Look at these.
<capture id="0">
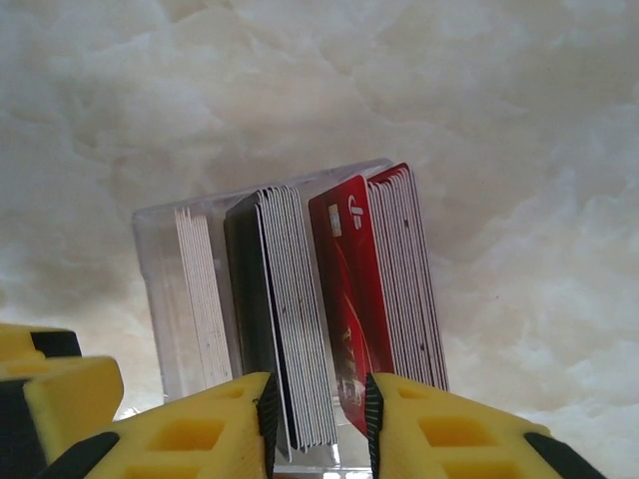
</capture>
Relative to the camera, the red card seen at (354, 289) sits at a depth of 4.9 inches.
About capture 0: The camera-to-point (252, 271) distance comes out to 5.2 inches.
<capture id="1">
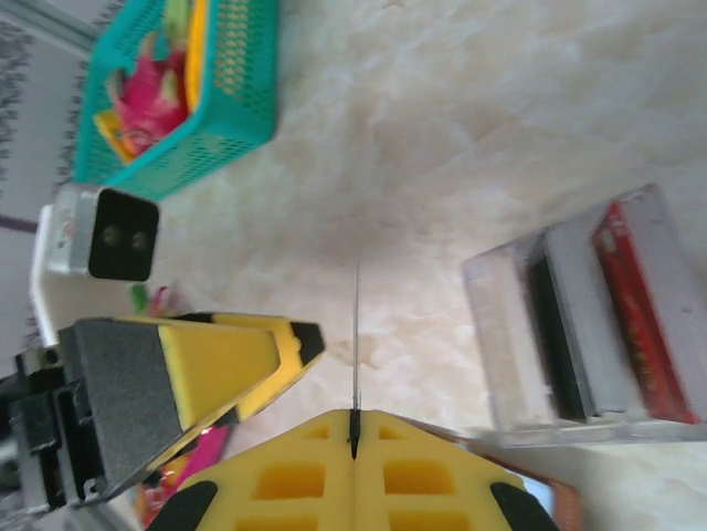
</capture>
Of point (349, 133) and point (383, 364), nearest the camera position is point (383, 364).
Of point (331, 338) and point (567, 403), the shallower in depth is point (567, 403).
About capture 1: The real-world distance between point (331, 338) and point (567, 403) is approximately 8.5 inches.
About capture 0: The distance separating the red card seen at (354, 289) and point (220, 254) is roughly 2.0 inches.
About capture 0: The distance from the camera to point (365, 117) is 7.4 inches.
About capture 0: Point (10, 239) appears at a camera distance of 8.1 inches.
